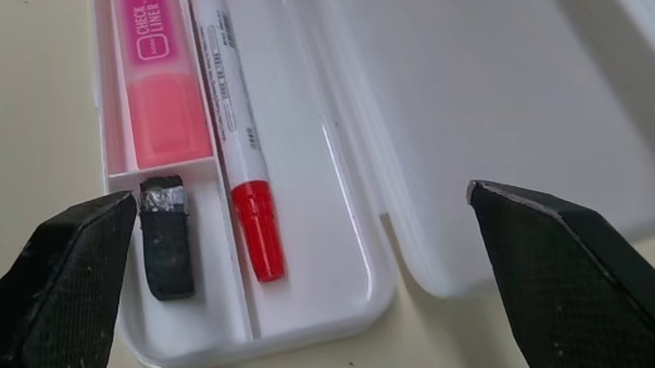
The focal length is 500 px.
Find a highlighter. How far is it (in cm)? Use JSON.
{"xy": [167, 116], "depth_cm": 17.8}
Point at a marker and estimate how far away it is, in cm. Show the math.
Pixel: (245, 168)
Edge pixels: (218, 133), (254, 124)
Span in the image = √((254 − 218)² + (133 − 124)²) = 37 px
True span ≈ 1.3 cm
Depth = focal length × true span ÷ span in the image = 500 × 1.3 ÷ 37 = 17.6 cm
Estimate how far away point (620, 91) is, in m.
0.10
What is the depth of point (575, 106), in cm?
11.0
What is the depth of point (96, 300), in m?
0.08
